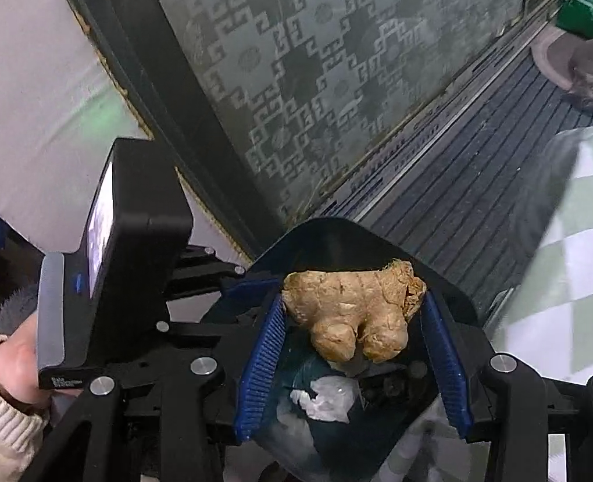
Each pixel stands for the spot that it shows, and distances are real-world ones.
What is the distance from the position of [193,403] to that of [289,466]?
249 mm

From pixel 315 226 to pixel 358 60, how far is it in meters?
0.242

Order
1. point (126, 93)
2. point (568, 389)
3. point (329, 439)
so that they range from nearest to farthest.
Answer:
point (568, 389), point (126, 93), point (329, 439)

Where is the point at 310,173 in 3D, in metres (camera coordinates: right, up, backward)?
(0.019, 0.097, -0.511)

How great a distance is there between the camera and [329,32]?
374mm

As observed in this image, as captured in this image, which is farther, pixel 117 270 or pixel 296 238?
pixel 296 238

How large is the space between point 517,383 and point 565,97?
0.984m

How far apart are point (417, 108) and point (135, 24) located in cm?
53.6

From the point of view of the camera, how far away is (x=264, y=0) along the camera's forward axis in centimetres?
29.6

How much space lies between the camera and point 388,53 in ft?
1.503

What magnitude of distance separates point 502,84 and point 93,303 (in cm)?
99.1

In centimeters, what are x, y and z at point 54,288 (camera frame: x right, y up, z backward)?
(-12.8, -2.8, -15.5)

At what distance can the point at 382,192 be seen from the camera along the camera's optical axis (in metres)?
0.646

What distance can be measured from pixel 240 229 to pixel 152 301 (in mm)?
308

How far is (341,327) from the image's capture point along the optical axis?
11.0 cm

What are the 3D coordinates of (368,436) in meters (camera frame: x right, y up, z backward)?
(0.097, -0.299, -0.476)

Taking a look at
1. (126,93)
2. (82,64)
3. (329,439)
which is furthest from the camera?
(329,439)

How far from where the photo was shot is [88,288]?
0.439 ft

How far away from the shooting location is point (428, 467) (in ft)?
0.564

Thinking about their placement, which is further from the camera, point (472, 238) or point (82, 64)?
point (472, 238)

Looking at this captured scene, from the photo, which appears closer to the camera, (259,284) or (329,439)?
(259,284)

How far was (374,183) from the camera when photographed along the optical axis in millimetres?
623

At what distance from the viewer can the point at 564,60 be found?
739mm
